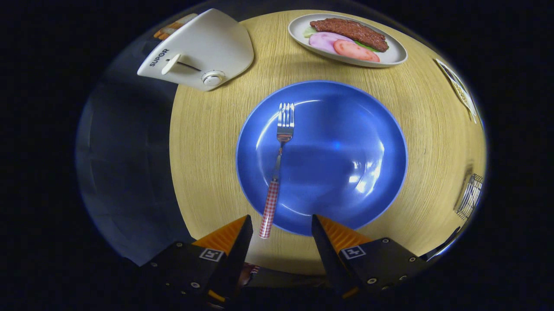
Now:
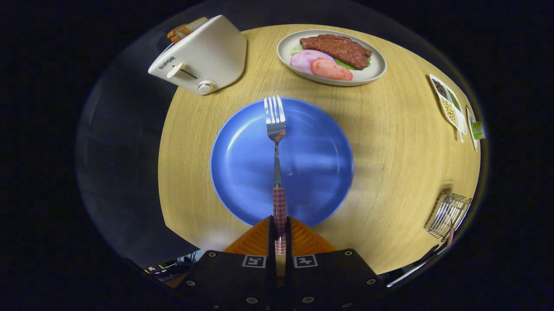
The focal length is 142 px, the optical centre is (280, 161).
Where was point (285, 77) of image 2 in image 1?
[306, 60]
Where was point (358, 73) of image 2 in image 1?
[382, 55]
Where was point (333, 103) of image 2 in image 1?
[367, 85]
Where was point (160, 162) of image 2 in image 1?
[173, 172]
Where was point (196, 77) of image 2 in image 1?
[199, 69]
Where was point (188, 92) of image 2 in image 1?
[191, 89]
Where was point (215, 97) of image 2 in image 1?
[225, 90]
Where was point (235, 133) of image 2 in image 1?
[262, 127]
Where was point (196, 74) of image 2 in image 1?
[198, 65]
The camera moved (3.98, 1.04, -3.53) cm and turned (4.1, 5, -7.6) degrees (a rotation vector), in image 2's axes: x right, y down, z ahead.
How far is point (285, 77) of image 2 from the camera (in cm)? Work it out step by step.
In image 1: (306, 60)
Lens distortion: too large to triangulate
Estimated depth: about 21.6 cm
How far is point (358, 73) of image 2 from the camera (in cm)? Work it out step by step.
In image 1: (382, 55)
Lens distortion: too large to triangulate
Estimated depth: about 17.4 cm
